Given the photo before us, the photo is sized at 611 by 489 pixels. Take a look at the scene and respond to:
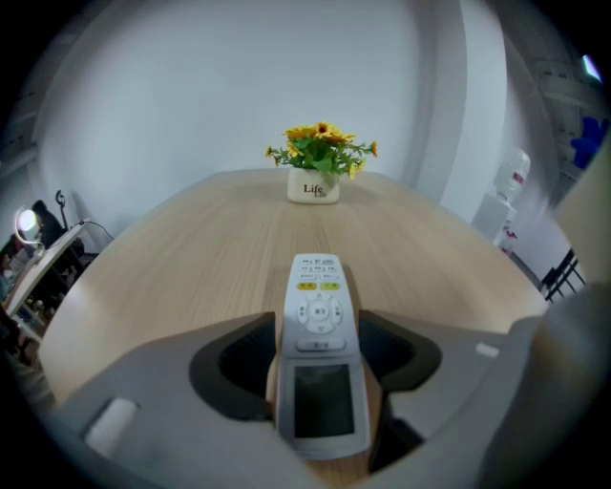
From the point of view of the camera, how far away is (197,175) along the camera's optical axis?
68.7 cm

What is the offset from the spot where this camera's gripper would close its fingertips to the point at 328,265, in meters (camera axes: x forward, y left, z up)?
(0.009, -0.010, 0.034)

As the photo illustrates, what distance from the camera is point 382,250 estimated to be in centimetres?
18.8

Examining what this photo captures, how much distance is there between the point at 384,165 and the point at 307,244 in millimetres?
843

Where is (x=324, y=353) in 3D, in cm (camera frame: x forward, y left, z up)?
(6.9, -0.9, -6.3)

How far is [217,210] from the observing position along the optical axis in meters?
0.28

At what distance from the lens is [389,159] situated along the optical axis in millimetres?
710

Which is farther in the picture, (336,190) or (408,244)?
(336,190)

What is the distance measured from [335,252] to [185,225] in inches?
11.00

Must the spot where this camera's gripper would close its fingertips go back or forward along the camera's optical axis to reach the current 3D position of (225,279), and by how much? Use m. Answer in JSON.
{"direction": "forward", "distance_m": 0.031}

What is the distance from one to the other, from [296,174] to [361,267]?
0.23 m

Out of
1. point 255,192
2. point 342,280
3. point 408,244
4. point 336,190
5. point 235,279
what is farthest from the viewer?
point 255,192

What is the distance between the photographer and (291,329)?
0.267ft

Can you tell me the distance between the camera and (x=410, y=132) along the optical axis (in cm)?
60.0

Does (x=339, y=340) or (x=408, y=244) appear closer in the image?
(x=339, y=340)

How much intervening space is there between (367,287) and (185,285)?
197 millimetres

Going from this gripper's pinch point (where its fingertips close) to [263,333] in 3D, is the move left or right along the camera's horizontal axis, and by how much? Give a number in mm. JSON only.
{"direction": "left", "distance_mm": 33}

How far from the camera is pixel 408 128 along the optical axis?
0.59m

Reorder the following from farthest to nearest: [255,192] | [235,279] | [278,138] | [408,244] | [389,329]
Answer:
[278,138], [255,192], [408,244], [235,279], [389,329]

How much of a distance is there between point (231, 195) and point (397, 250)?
406mm

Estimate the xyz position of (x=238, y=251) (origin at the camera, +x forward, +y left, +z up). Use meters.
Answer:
(0.177, 0.091, -0.012)

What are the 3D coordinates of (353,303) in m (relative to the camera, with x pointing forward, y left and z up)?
(0.125, -0.043, -0.057)

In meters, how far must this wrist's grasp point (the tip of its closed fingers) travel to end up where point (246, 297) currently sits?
0.07

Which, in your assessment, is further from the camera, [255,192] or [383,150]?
[383,150]

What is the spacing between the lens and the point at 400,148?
2.187ft

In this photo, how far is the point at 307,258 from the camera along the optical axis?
12.5 cm

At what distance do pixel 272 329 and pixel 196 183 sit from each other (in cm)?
69.4
